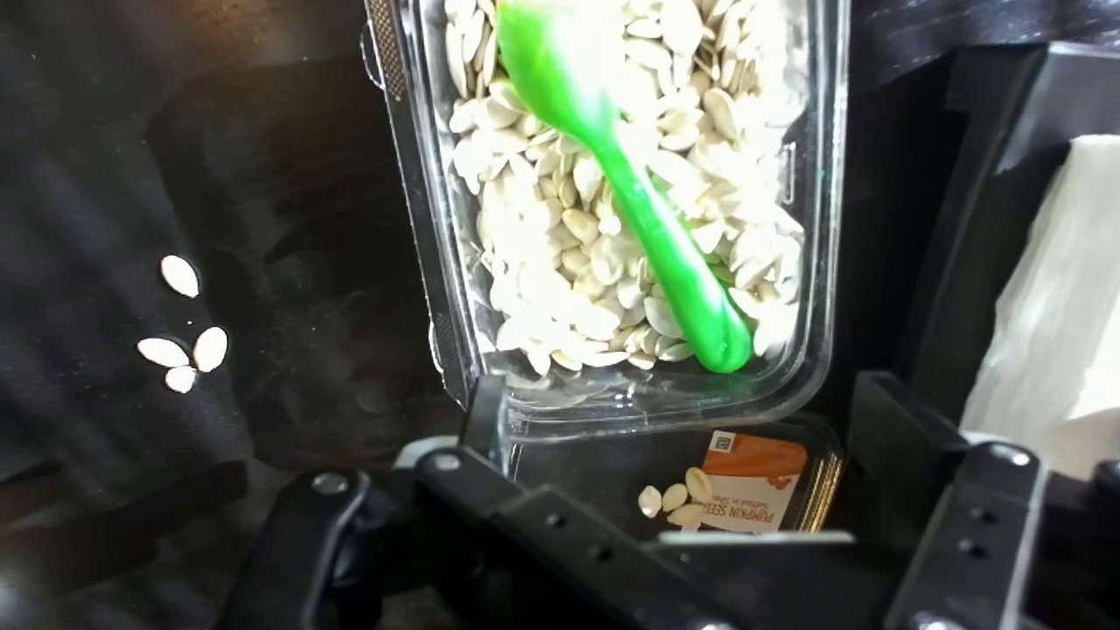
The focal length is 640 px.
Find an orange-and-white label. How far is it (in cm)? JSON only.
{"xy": [752, 466], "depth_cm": 32.5}
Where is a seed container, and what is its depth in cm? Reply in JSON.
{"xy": [619, 399], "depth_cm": 27.0}
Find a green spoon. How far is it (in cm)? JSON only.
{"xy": [557, 38], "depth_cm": 19.9}
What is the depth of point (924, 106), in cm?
26.6
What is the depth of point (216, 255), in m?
0.28
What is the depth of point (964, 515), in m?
0.09
